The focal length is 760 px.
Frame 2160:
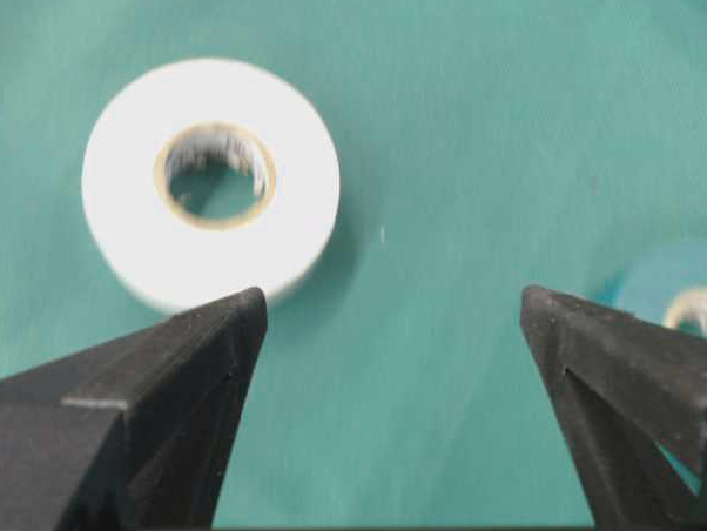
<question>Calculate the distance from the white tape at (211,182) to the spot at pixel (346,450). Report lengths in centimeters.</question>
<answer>about 9.6cm</answer>
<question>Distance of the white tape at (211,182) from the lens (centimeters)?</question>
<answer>about 24.9cm</answer>
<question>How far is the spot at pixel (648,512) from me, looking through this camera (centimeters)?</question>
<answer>about 11.4cm</answer>
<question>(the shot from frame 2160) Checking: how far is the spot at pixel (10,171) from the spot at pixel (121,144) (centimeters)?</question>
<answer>about 4.1cm</answer>
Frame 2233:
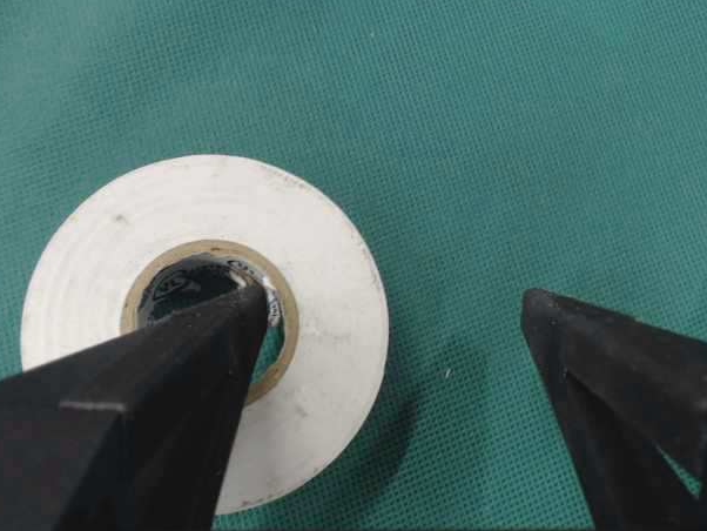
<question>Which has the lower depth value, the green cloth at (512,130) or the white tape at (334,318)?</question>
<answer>the white tape</answer>
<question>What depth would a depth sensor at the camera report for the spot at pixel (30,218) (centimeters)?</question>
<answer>about 17.5cm</answer>
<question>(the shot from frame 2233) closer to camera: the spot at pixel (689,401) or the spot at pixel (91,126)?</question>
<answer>the spot at pixel (689,401)</answer>
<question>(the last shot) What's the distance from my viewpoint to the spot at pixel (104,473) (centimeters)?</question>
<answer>about 8.1cm</answer>
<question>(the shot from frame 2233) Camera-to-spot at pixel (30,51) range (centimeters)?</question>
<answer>about 18.4cm</answer>
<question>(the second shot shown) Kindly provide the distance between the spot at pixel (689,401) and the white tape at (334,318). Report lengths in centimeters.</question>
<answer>about 8.4cm</answer>
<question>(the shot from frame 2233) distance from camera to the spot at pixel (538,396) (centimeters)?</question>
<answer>about 18.1cm</answer>
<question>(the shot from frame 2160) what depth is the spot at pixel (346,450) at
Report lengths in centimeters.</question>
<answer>about 23.0cm</answer>
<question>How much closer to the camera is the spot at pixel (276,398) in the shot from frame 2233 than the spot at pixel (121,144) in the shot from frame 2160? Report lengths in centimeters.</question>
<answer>7.3cm</answer>
